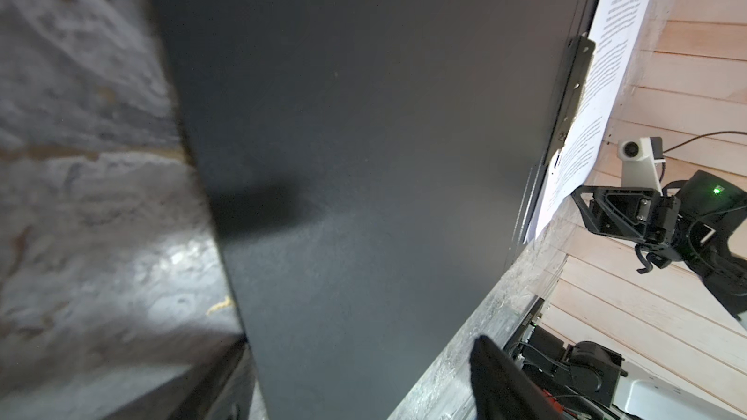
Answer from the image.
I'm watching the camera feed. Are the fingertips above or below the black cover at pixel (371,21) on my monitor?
Below.

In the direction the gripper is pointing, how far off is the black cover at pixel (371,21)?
About 1.0 inches.

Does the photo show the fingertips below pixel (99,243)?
Yes.

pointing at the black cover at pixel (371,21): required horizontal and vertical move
0.1 inches right / 3.3 inches up.

